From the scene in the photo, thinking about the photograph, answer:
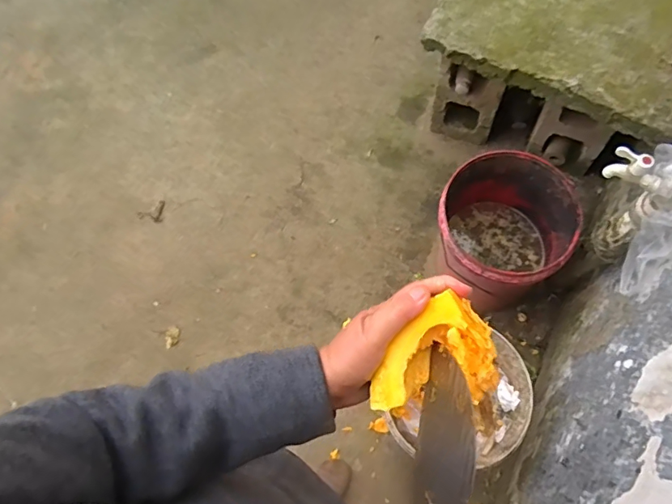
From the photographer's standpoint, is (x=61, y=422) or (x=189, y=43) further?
(x=189, y=43)

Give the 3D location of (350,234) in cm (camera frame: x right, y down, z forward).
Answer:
(4.6, -5.3, 141.4)

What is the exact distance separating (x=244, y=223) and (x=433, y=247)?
22.75 inches

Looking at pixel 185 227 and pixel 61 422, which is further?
pixel 185 227

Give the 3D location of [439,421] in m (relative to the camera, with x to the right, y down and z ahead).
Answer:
(0.083, 0.136, 0.374)

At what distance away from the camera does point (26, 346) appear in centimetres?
144.0

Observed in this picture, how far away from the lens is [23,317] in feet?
4.936

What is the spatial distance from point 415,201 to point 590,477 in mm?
880

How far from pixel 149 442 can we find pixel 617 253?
918 millimetres

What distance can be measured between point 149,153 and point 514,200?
114.4cm

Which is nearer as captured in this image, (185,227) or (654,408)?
(654,408)

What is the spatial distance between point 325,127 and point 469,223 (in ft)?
1.881

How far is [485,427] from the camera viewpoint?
1007 millimetres

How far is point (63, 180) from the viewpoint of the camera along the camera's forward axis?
5.205 feet

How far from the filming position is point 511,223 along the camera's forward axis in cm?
124.4

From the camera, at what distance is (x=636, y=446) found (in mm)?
663

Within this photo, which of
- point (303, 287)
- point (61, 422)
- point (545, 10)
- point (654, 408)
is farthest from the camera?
point (303, 287)

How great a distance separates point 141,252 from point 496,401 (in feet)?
3.646

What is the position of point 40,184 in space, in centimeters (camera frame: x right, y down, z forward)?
(-96.5, -21.9, 158.8)

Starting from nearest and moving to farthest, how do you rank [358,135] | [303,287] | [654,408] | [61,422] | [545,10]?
[61,422] < [654,408] < [545,10] < [303,287] < [358,135]

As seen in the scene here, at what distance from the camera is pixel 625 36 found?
1.041 meters

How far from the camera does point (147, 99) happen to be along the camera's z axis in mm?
1591

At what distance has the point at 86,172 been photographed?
1.594 metres
